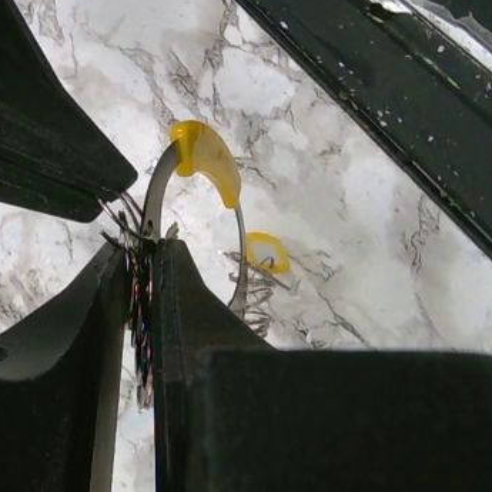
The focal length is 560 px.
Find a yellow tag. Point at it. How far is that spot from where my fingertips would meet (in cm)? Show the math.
Where the fingertips would meet: pixel (143, 254), depth ≈ 14.9 cm
Yellow tag: pixel (265, 251), depth ≈ 33.0 cm
Forward = object depth - fingertip depth = 33.0 - 14.9 = 18.1 cm
Right of the fingertips ≈ 6.3 cm
Down from the fingertips ≈ 2.1 cm
Straight-line distance = √(forward² + right² + down²) = √(18.1² + 6.3² + 2.1²) = 19.3 cm
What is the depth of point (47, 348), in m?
0.077
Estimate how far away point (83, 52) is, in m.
0.421
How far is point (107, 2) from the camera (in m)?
0.423
